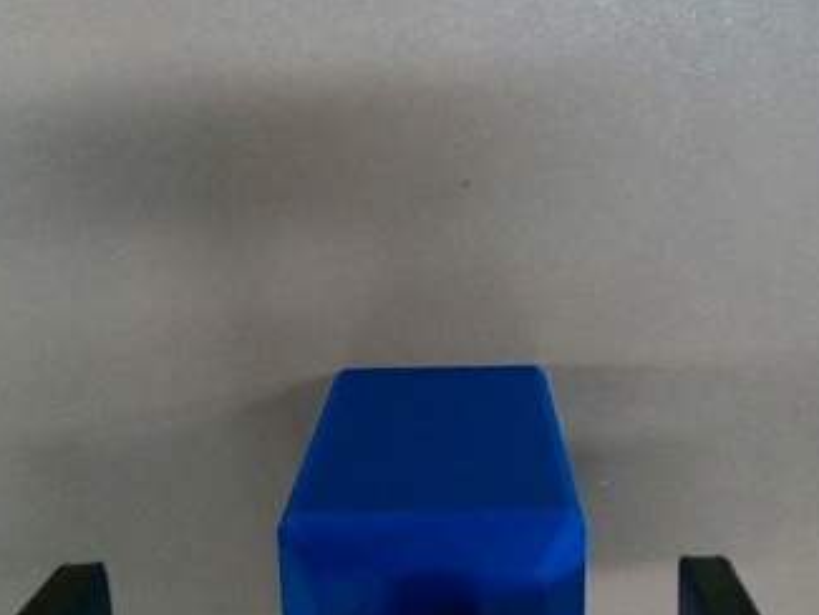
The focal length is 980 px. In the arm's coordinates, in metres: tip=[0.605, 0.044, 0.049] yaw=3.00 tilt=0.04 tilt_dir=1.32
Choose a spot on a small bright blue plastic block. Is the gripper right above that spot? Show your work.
Small bright blue plastic block: at (434, 535)
Spot straight below the gripper: (403, 554)
Gap right in the picture: about 0.005 m
Gap up in the picture: about 0.008 m
Picture right, in the arm's axes = (cos(yaw), sin(yaw)) = (cos(3.00), sin(3.00)) = (-0.990, 0.141)
Picture up, in the arm's axes = (-sin(yaw), cos(yaw)) = (-0.141, -0.990)
Move = gap right * picture right + gap up * picture up = 0.005 * (-0.990, 0.141) + 0.008 * (-0.141, -0.990) = (-0.006, -0.007) m
Target = tip + move = (0.605, 0.044) + (-0.006, -0.007) = (0.599, 0.037) m
Distance to move = sqrt((-0.006)^2 + (-0.007)^2) = 0.009 m
Lined up (within 0.02 m)? 0.009 < 0.02, so yes
